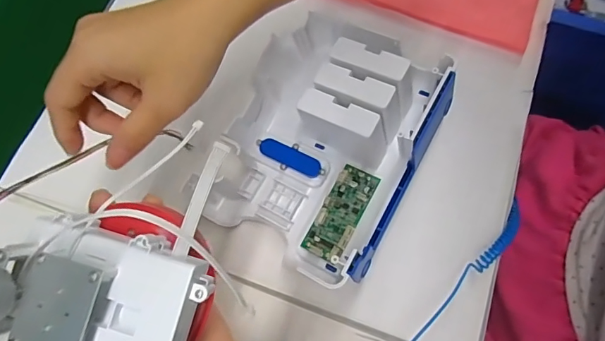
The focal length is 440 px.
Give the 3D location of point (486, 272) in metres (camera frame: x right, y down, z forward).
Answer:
(0.132, 0.073, 0.313)

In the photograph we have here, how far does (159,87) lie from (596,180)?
15.98 inches

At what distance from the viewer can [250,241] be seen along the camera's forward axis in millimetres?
340

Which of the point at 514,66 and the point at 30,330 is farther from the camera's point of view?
the point at 514,66

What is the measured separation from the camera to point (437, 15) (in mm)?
379

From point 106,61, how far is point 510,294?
0.41 meters

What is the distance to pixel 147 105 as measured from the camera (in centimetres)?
24.0

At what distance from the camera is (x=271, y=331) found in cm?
31.7

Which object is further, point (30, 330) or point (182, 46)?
point (182, 46)

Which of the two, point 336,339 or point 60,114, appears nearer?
point 60,114

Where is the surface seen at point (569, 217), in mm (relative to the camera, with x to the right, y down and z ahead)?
(254, 45, 406)

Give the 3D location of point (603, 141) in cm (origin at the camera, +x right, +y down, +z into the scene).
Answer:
(33.0, -3.1, 46.1)

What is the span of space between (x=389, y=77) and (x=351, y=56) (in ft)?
0.11

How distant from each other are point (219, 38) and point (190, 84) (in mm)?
30

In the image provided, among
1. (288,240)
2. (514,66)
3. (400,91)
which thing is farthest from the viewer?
(514,66)

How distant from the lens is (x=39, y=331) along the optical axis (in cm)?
18.9

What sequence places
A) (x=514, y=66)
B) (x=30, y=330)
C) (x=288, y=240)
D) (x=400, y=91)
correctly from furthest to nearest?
(x=514, y=66) → (x=288, y=240) → (x=400, y=91) → (x=30, y=330)

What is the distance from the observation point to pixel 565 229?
40.5 cm

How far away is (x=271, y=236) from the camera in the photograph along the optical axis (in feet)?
1.13

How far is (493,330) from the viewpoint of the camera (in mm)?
464

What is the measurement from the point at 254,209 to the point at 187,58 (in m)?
0.14

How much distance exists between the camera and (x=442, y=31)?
0.38 meters

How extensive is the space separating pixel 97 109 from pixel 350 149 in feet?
0.57
